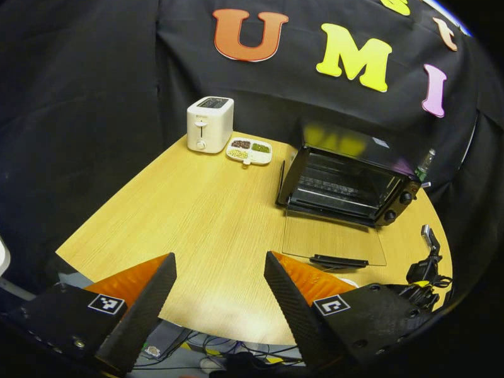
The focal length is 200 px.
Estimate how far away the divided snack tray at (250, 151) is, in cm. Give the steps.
Real size ≈ 15.0 cm
Edge pixels: (226, 148), (272, 156)
Size in pixels = √((272 - 226)² + (156 - 148)²) = 47 px
Distance from the camera = focal length · real size / size in pixels = 200 · 15.0 / 47 = 63.8 cm
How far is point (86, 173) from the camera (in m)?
0.653
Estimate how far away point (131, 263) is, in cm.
29.5
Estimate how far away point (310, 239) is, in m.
0.382
